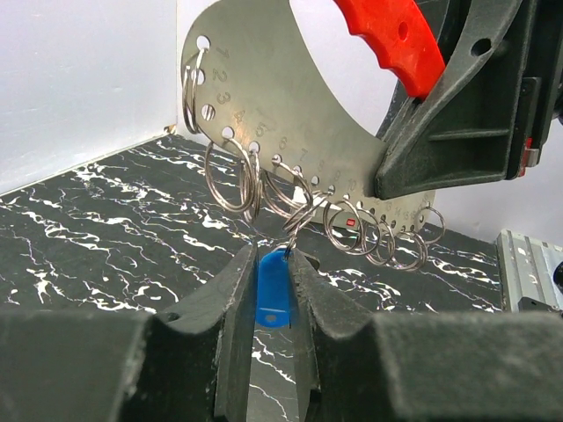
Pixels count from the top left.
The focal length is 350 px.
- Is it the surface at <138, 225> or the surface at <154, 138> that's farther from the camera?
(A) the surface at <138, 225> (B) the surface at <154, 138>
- (B)
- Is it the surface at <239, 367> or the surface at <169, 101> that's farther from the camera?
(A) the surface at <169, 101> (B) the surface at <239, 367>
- (A)
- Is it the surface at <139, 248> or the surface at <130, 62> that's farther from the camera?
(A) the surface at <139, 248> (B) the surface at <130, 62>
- (B)
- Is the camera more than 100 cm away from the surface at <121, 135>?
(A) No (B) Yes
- (A)
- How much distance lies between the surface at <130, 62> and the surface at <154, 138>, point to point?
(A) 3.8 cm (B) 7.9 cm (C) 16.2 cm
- (C)
